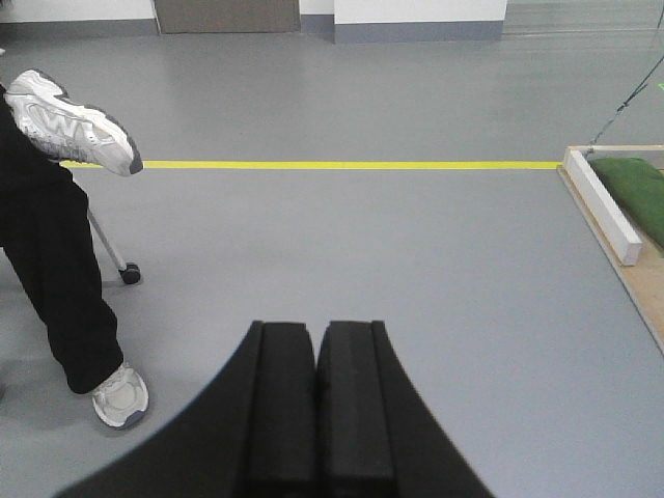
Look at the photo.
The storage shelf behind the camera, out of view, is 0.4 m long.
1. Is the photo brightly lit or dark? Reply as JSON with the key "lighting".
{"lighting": "brightly lit"}
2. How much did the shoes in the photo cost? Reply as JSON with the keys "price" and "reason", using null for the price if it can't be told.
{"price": null, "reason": "The photo doesn't show what the shoes cost."}
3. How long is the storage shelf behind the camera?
0.4 m long
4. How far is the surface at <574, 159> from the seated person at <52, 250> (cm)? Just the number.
159
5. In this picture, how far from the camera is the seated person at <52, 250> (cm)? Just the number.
96
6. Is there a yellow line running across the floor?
Yes, a yellow line runs across the floor.
